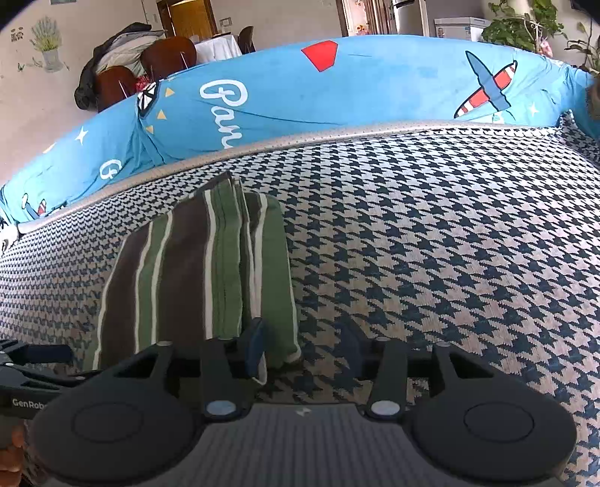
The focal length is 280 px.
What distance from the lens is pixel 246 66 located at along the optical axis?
1.245ft

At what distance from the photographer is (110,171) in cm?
46.7

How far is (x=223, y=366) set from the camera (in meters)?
0.07

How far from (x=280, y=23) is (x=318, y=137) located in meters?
3.79

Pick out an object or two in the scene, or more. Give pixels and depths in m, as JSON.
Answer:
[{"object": "blue printed cover", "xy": [337, 93], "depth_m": 0.394}]

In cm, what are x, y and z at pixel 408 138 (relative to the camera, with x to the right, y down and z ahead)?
(16.4, -18.8, 37.8)

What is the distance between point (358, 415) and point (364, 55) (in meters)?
0.49

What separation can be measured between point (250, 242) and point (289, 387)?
4.37 inches

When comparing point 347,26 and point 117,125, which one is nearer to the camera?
point 117,125

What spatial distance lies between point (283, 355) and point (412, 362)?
0.10 m

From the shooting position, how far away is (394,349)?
0.283ft

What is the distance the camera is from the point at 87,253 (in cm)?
33.3

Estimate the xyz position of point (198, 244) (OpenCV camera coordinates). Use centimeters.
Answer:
(-8.5, -1.3, 21.8)

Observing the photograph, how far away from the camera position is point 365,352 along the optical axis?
0.09 meters

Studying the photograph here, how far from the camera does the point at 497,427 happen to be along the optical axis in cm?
4.1

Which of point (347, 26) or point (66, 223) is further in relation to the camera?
point (347, 26)

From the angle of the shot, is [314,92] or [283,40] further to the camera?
[283,40]

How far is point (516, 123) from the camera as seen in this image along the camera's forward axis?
368 mm
